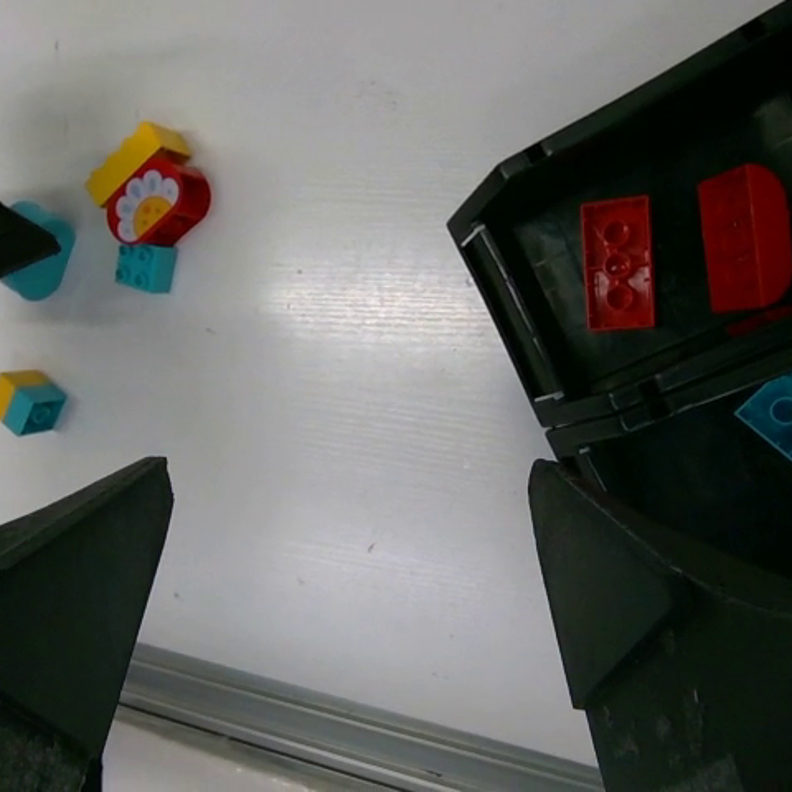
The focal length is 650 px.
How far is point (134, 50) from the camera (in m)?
0.43
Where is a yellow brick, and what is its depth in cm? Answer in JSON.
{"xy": [150, 139], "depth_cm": 39.9}
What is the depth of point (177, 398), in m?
0.45
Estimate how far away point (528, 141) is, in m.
0.35
